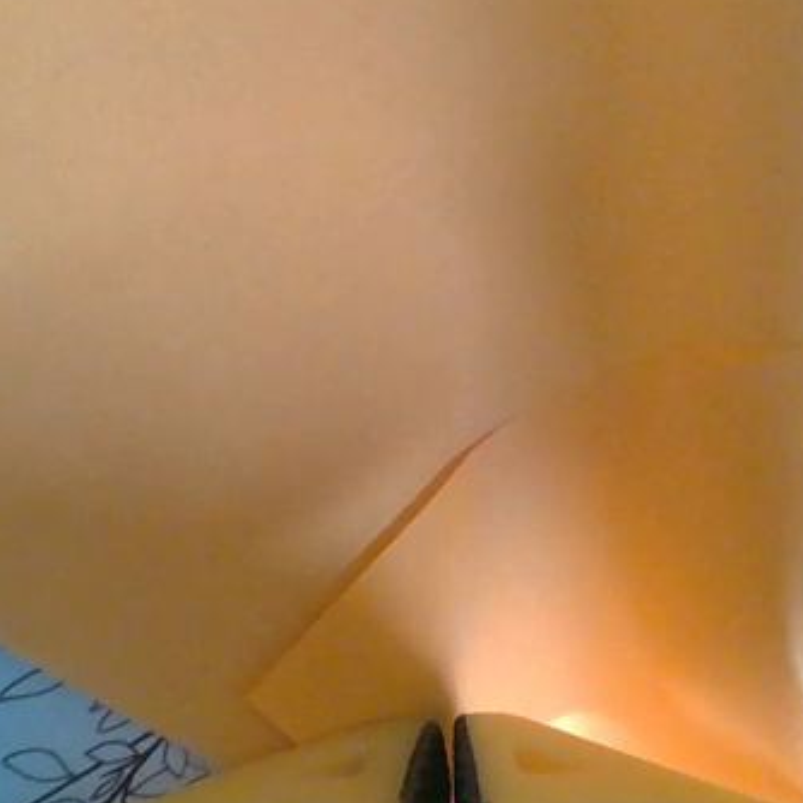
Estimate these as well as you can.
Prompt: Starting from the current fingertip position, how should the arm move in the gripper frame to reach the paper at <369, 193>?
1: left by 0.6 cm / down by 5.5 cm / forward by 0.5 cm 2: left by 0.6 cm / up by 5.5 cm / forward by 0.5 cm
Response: 2: left by 0.6 cm / up by 5.5 cm / forward by 0.5 cm

